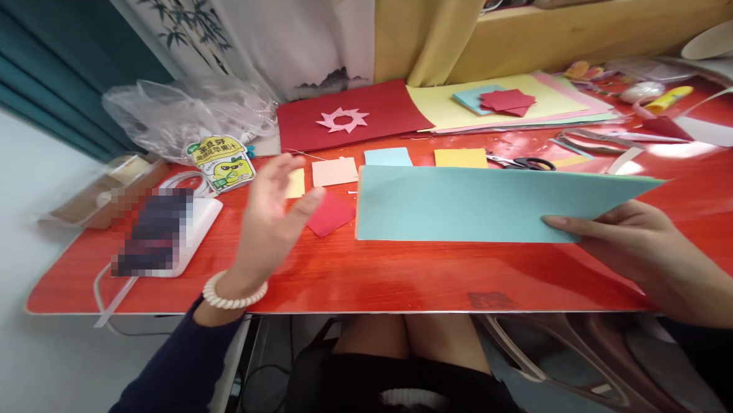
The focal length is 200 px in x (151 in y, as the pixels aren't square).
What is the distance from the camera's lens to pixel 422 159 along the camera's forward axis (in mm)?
360

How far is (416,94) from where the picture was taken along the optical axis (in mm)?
486

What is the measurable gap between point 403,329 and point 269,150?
0.537m

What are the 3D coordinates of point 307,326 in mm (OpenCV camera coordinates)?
(-271, 727, 847)

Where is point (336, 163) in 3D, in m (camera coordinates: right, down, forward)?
(-0.059, -0.107, 0.365)

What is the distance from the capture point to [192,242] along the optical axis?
25.2cm

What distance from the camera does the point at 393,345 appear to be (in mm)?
338

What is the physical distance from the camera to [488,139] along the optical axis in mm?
389

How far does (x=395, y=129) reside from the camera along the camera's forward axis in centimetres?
41.0

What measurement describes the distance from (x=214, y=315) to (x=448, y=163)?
405mm

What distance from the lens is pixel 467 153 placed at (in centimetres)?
36.0

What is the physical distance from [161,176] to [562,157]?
0.742 metres

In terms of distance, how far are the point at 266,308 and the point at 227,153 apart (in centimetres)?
35.3

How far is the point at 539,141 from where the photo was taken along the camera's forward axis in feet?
1.225

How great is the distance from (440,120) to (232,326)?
0.546 meters

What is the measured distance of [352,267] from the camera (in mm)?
240

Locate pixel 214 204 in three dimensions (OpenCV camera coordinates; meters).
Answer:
(-0.246, -0.005, 0.289)
